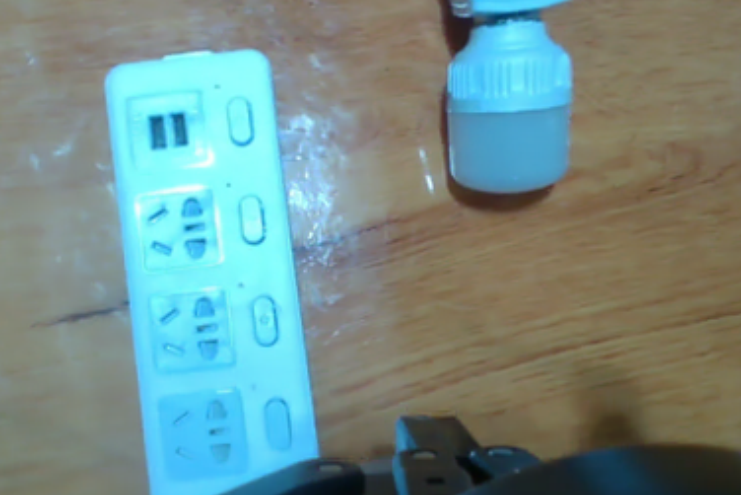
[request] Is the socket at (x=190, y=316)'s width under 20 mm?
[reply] no
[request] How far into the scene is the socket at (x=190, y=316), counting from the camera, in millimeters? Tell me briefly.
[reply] It's 365 mm away.
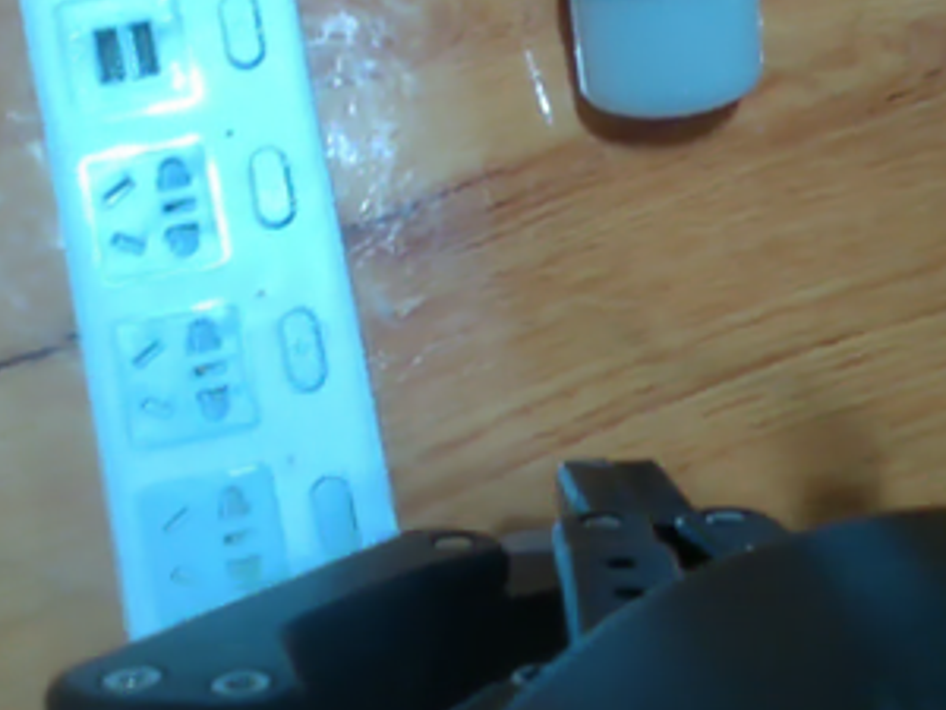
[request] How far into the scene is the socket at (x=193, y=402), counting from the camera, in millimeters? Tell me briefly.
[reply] It's 359 mm away.
